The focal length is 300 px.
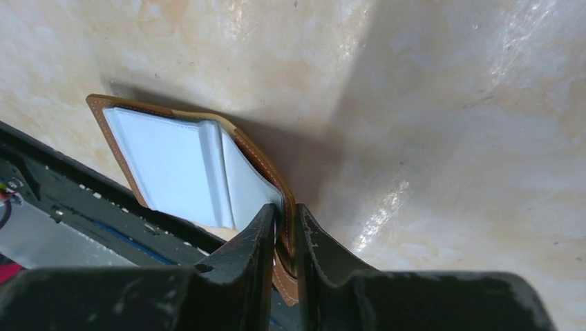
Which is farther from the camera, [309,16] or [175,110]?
[175,110]

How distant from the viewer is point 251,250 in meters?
0.087

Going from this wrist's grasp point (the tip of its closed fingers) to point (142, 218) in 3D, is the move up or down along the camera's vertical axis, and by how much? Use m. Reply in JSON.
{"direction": "down", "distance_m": 0.029}

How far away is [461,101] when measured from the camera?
0.111 m

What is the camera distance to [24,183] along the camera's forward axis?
0.333 meters

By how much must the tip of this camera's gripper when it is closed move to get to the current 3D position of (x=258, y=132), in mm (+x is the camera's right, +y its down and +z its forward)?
(-15, -39, 13)

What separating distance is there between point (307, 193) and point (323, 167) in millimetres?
24

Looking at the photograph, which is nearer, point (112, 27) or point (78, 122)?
point (112, 27)

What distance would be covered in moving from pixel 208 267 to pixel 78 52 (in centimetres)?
17.9

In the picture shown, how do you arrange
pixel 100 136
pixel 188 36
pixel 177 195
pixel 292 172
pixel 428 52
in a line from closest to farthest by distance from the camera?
pixel 428 52 < pixel 188 36 < pixel 292 172 < pixel 177 195 < pixel 100 136

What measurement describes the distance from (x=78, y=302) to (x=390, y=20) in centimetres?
11.4

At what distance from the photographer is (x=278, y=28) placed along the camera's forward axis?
121 mm

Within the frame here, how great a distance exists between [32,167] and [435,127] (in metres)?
0.392

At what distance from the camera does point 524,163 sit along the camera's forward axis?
117 mm

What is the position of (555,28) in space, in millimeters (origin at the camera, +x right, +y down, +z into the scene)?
(79, -42, 89)

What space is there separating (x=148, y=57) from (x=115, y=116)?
0.043 metres

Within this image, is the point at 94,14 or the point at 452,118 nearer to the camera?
the point at 452,118

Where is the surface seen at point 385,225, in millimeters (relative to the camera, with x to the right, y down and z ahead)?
(52, 32, 168)

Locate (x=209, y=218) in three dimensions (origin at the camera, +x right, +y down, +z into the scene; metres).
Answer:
(-0.060, 0.037, 0.215)

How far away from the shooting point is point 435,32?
101mm

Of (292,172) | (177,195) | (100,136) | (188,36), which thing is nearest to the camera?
(188,36)

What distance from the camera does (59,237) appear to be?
17.39 inches

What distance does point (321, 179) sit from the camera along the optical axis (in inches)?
6.50

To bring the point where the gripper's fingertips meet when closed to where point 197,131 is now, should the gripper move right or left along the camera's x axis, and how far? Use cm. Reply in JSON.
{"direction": "left", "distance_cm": 4.8}

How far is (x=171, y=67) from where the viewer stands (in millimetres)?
157

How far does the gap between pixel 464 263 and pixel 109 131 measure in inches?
8.86

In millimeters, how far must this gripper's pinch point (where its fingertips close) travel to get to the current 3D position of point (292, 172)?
28
